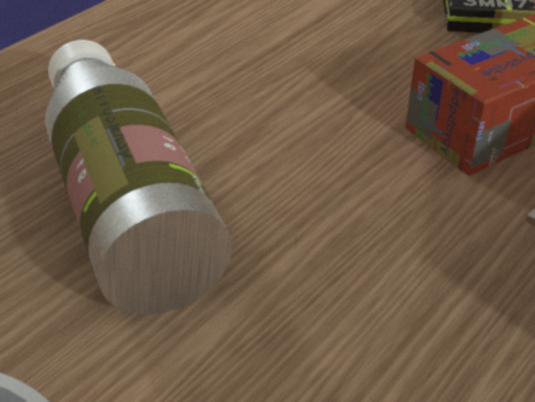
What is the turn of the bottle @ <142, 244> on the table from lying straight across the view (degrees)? 67
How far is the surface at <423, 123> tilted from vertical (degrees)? 0
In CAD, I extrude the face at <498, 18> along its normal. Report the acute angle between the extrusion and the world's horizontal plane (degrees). 0
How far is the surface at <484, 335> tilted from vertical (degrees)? 90
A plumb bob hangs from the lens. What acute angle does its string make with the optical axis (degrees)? 49
